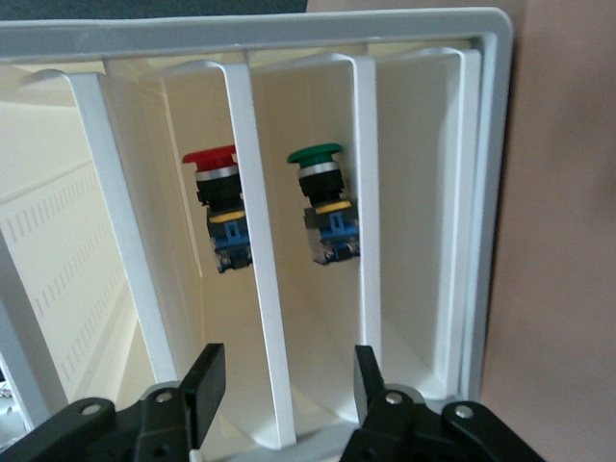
For the spot at pixel column 168, row 385 versus the red button at column 214, row 207, the deeper object is the red button at column 214, row 207.
The Euclidean distance from the green cap at column 315, row 155 to the red button at column 214, row 207 measures 7.2 cm.
Between the green cap at column 315, row 155 and the spot at pixel column 415, row 35, the more distant from the lens is the green cap at column 315, row 155.
From the spot at pixel column 352, row 217 to the spot at pixel column 542, row 273 it is 11.6 cm.
The distance from the camera to the spot at pixel column 542, row 273 is 21.5 cm.
The distance separating the spot at pixel column 94, row 342 and the spot at pixel column 513, row 258 is roughly 30.8 cm.
The range from the camera to the spot at pixel column 513, row 258 is 23.5 cm.
The actual distance between the spot at pixel column 415, row 35 and the spot at pixel column 494, row 17 is close to 4.8 cm.
